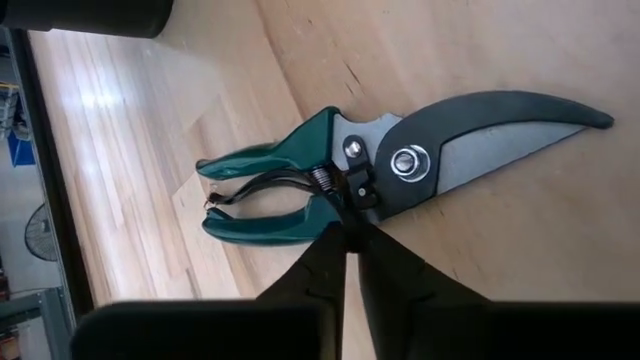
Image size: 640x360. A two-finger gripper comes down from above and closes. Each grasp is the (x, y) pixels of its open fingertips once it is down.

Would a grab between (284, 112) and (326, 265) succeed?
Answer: Yes

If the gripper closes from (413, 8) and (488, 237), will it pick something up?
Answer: No

